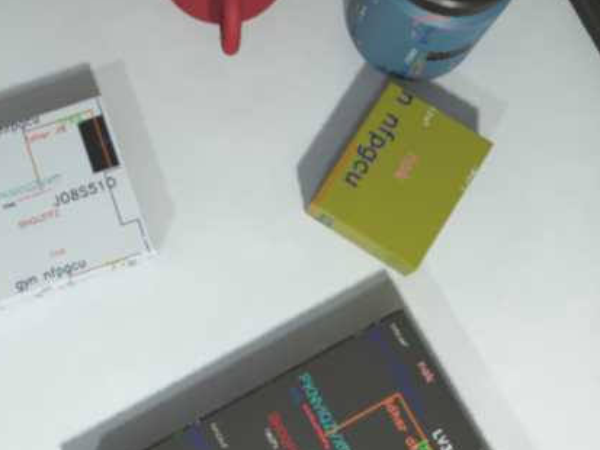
Q: In this picture, how far from the camera is the box at pixel (26,211) in mm?
A: 476
Q: what is distance between the box at pixel (26,211) and point (403,330)
(Unit: mm)
A: 215
Q: I'm wondering how far point (442,430) is from point (359,415). (Unit: mm)
A: 43
